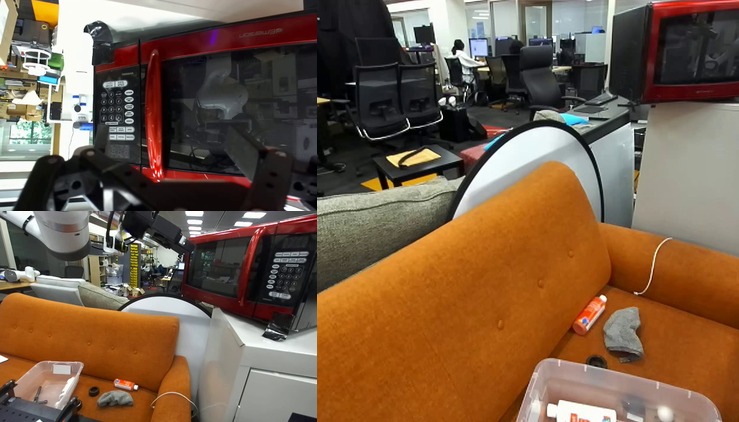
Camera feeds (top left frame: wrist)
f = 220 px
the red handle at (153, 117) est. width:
2.6 cm
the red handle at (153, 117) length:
20.8 cm
